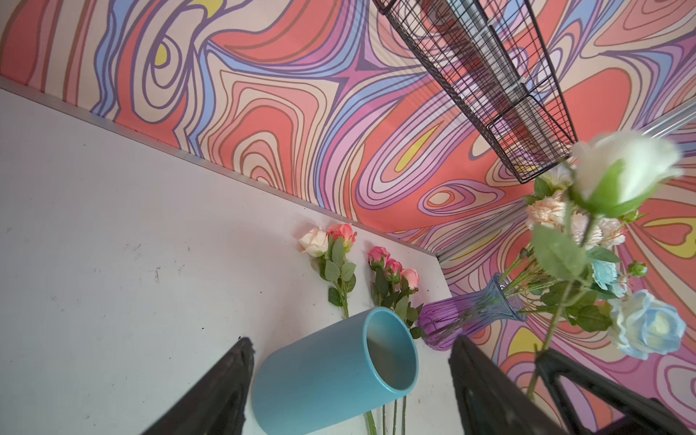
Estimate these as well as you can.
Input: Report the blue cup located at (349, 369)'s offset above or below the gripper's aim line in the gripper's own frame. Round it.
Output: 5 inches down.
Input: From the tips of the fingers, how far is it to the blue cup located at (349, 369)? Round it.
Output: Approx. 5 inches.
